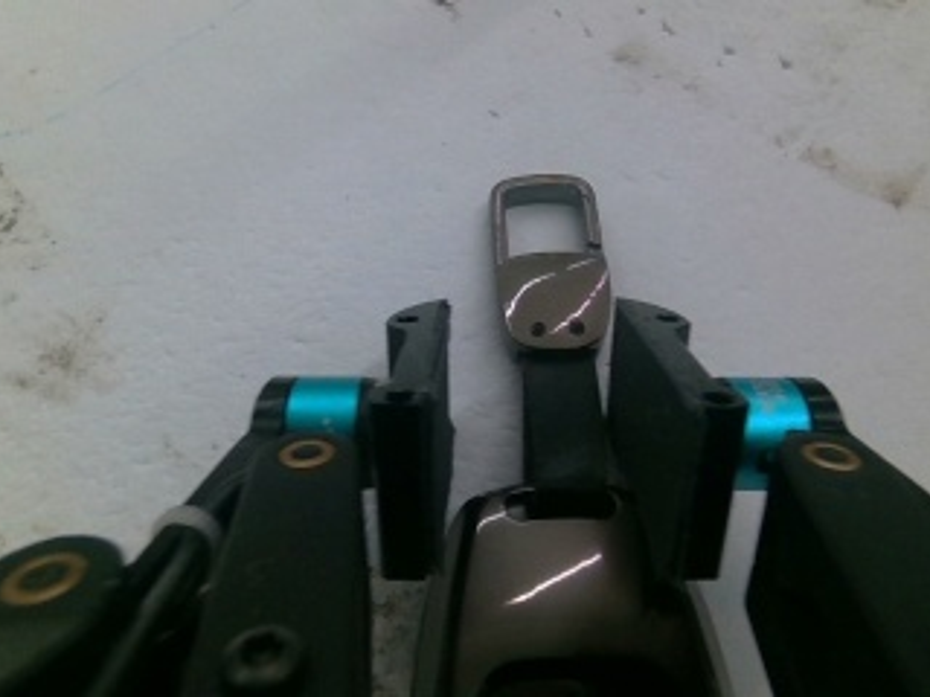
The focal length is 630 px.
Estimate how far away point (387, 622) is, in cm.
9.6
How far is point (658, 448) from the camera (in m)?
0.081
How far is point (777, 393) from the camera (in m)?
0.080
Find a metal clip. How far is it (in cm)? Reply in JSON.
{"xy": [556, 297], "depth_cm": 10.7}
